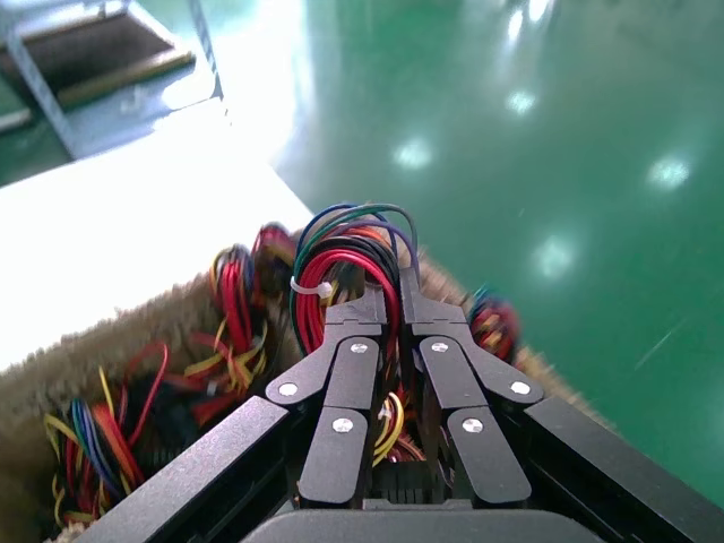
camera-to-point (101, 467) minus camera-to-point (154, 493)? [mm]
Point (101, 467) sits deeper in the scene than point (154, 493), by 190 mm.
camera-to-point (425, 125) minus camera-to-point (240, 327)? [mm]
Point (425, 125) sits deeper in the scene than point (240, 327), by 1553 mm.
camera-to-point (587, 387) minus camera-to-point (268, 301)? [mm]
Point (587, 387) sits deeper in the scene than point (268, 301), by 844 mm.
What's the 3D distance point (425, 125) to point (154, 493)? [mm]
distance from point (425, 125) to point (154, 493) is roughly 1879 mm
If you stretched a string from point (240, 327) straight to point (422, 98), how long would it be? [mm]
Point (422, 98) lies at a distance from point (240, 327) of about 1838 mm.
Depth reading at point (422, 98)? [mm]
The range from the camera to point (422, 98) is 1954 mm.
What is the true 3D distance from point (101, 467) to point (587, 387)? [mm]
The Euclidean distance from point (101, 467) to point (587, 387) measures 1127 mm.
